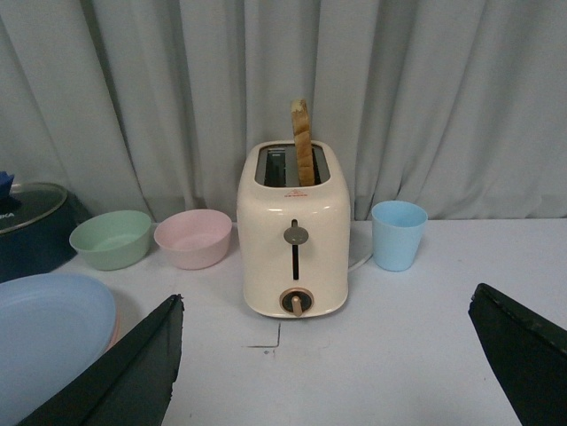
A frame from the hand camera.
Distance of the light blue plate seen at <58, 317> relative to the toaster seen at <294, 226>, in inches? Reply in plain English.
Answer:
The actual distance between the toaster seen at <294, 226> and the light blue plate seen at <58, 317> is close to 13.0 in.
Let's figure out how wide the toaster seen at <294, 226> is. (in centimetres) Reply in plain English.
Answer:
From the image, the width of the toaster seen at <294, 226> is estimated at 12.4 cm.
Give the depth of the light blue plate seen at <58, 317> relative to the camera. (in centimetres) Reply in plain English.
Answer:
The distance between the lens and the light blue plate seen at <58, 317> is 44.4 cm.
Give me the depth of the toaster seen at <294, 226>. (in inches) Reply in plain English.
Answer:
Along the camera's viewing axis, the toaster seen at <294, 226> is 14.1 in out.
